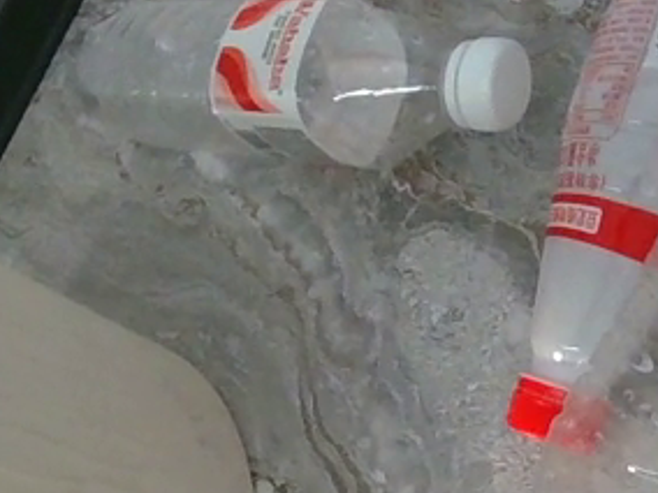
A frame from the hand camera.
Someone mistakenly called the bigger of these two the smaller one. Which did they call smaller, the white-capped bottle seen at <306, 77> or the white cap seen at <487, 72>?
The white-capped bottle
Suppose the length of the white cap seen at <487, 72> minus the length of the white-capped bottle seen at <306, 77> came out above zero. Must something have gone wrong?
Yes
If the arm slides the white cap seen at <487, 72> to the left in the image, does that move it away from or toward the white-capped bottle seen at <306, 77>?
Toward
